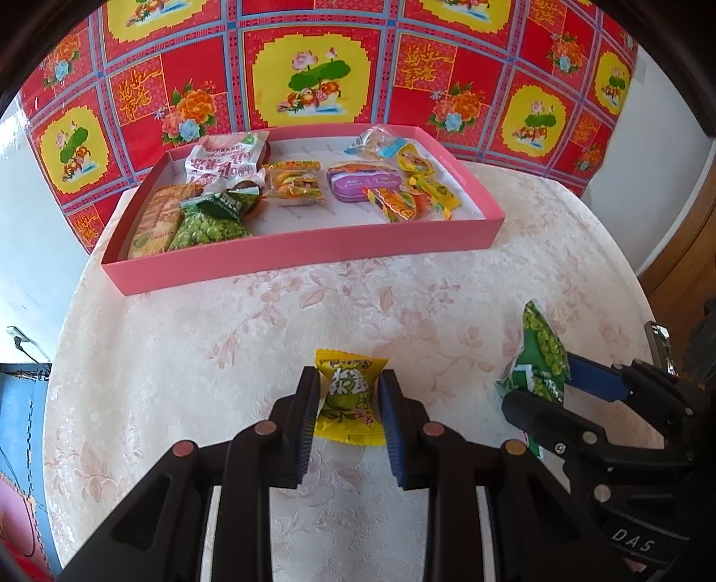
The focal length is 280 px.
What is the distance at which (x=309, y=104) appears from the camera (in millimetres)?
220

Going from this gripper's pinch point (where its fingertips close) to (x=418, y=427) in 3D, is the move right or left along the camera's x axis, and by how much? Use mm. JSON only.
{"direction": "right", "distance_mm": 23}

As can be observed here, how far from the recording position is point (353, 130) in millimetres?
247

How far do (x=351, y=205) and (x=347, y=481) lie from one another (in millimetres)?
186

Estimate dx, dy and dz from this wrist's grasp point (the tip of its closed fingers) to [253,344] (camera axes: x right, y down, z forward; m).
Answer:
(-0.048, -0.014, 0.004)

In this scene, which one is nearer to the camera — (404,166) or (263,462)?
(263,462)

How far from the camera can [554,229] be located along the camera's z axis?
22.5 centimetres

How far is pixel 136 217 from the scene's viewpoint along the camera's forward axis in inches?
6.40

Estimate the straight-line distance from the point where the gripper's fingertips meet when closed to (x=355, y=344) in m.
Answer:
0.018

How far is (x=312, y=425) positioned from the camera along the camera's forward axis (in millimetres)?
95

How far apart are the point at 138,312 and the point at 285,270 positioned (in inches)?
4.06

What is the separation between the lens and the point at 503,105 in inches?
8.89

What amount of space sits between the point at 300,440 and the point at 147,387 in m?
0.101

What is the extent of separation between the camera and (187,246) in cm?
14.0

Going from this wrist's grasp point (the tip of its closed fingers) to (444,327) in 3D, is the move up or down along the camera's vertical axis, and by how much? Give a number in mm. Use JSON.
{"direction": "up", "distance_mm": 22}

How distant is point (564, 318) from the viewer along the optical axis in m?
0.159

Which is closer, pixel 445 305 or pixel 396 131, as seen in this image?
pixel 445 305

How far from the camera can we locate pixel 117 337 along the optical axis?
0.416ft

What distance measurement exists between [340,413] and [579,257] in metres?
0.279

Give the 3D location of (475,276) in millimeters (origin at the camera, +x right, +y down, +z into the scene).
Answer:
(89, -20, 174)

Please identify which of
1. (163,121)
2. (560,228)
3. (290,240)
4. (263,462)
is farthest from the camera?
(560,228)

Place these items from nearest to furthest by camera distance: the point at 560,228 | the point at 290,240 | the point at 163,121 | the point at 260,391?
1. the point at 260,391
2. the point at 290,240
3. the point at 163,121
4. the point at 560,228

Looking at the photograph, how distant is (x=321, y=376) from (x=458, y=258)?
0.423 ft

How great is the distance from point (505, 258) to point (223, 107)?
0.293 m

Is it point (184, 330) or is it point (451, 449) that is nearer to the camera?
point (451, 449)

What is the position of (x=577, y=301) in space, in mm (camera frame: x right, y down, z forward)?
(195, -3, 170)

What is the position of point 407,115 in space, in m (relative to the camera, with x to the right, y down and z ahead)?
(0.067, -0.207, 0.242)
